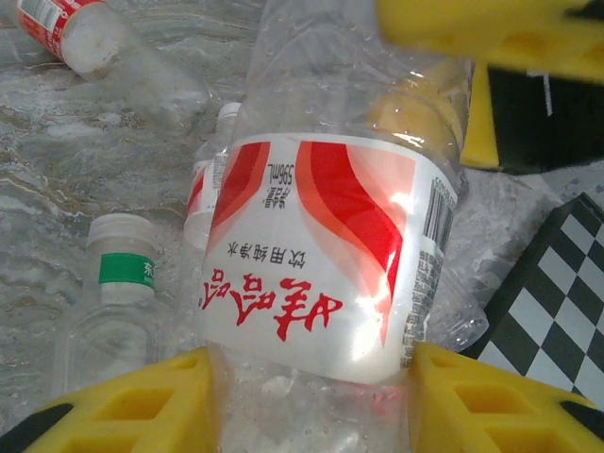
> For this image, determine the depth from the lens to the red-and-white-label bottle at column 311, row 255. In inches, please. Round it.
3 in.
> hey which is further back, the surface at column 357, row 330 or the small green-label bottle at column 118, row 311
The small green-label bottle at column 118, row 311.
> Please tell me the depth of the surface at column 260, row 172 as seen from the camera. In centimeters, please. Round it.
8 cm.
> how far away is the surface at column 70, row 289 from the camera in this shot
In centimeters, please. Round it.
24 cm.
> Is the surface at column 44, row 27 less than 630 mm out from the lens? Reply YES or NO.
YES.
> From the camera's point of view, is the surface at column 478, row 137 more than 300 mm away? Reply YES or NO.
NO.
